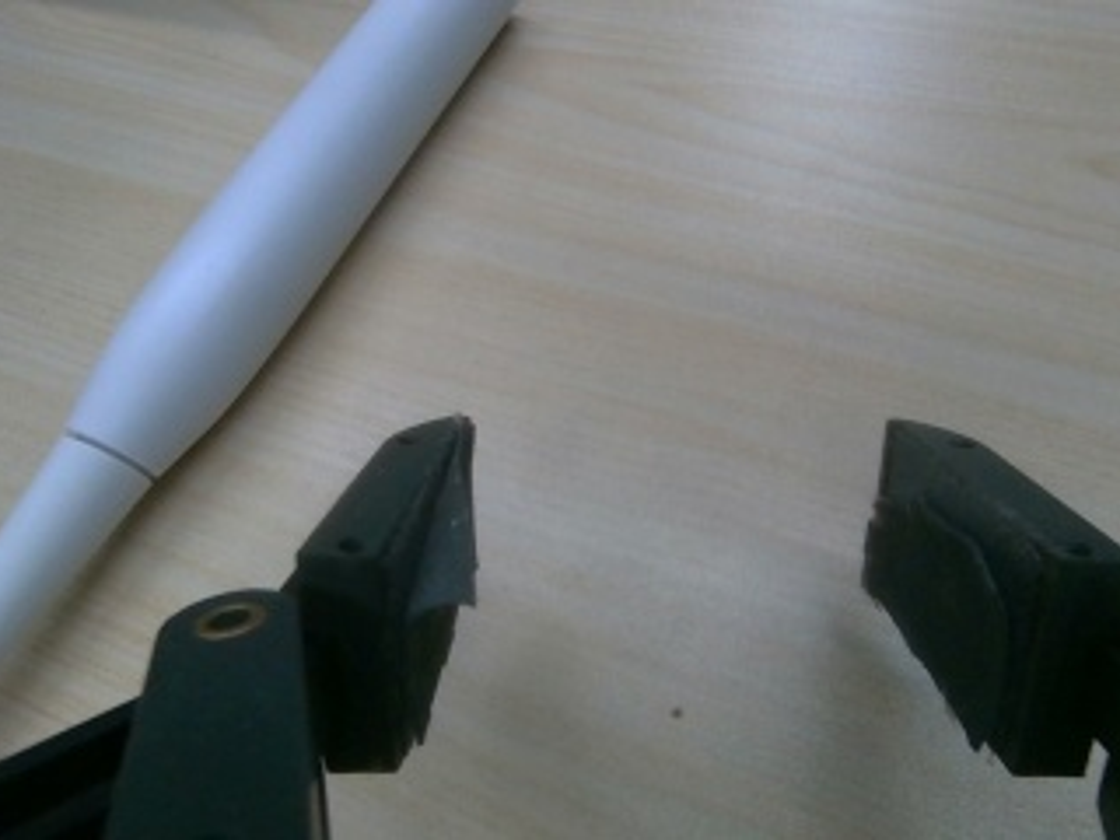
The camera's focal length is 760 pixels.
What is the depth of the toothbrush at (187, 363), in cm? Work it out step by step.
Physical size ~ 2.4 cm
Edges: (127, 318), (233, 398)
Size in the image = sqrt((233 - 127)**2 + (398 - 318)**2) = 133 px
Distance = focal length * physical size / size in the image = 760 * 2.4 / 133 = 13.7 cm
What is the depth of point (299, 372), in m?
0.151
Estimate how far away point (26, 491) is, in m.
0.132
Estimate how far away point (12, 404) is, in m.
0.153
